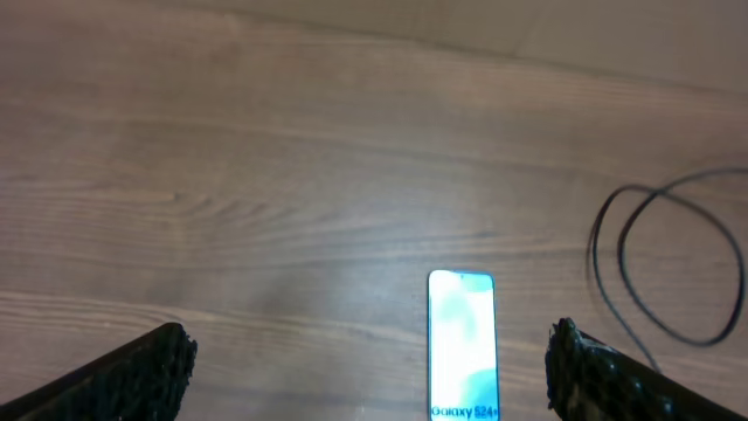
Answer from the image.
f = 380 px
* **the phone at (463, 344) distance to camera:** 41.1 centimeters.
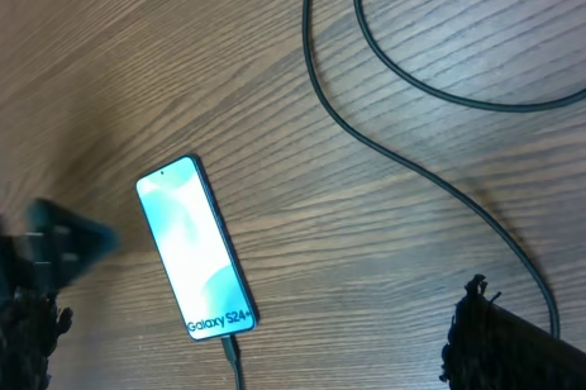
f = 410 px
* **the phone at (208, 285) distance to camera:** 36.2 centimeters.
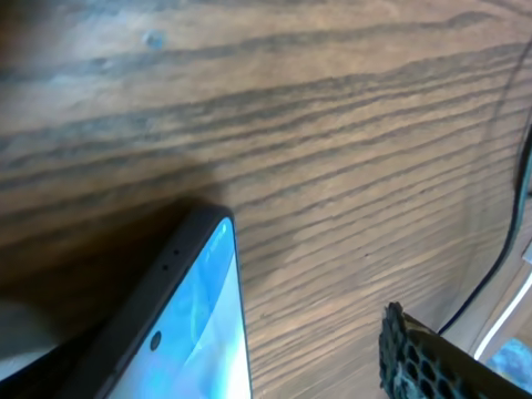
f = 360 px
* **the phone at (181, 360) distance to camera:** 8.1 centimeters.
